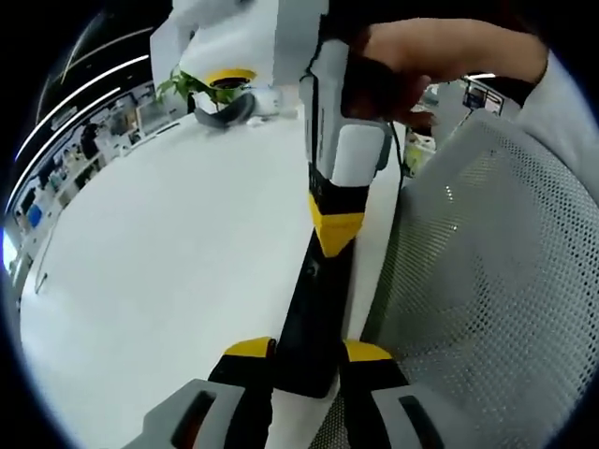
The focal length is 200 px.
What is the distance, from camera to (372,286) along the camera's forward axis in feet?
0.49

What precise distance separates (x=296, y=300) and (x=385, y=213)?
0.14 meters

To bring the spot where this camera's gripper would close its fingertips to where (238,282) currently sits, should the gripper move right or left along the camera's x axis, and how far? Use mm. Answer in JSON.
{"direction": "left", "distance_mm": 57}

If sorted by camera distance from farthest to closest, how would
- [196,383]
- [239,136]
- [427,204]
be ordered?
[239,136], [427,204], [196,383]

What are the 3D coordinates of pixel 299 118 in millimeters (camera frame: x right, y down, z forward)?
(-27, -316, 443)

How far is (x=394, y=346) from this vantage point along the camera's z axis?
0.12 metres

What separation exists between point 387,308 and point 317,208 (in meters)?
0.10

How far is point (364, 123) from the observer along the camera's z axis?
0.06 metres

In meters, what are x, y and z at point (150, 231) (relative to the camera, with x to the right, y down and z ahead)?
(-0.205, -0.011, 0.193)

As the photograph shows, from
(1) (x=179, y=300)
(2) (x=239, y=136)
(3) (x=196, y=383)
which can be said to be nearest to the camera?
(3) (x=196, y=383)

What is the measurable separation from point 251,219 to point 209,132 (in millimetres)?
428

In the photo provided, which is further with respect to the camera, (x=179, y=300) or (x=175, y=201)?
(x=175, y=201)

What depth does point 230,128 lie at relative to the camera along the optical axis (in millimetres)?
435

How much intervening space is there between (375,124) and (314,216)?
63mm

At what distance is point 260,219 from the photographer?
201 mm

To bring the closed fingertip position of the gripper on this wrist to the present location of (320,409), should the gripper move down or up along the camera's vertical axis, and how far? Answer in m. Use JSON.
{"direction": "down", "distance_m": 0.056}

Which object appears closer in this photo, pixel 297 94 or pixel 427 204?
pixel 427 204

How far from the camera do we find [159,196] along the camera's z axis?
0.24 m

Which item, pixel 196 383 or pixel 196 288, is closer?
pixel 196 383

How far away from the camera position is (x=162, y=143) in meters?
0.45

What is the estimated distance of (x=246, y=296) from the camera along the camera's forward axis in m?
0.15

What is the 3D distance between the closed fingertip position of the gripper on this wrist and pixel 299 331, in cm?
1.7

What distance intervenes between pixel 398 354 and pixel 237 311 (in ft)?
0.40

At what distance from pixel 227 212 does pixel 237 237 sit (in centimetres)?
4.3

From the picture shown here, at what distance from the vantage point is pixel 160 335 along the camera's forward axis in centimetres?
11.5

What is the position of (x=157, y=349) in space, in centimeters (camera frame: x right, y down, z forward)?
(-12.5, 8.9, 10.7)

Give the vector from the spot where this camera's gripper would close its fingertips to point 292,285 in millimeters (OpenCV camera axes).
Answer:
(-11, -15, 28)
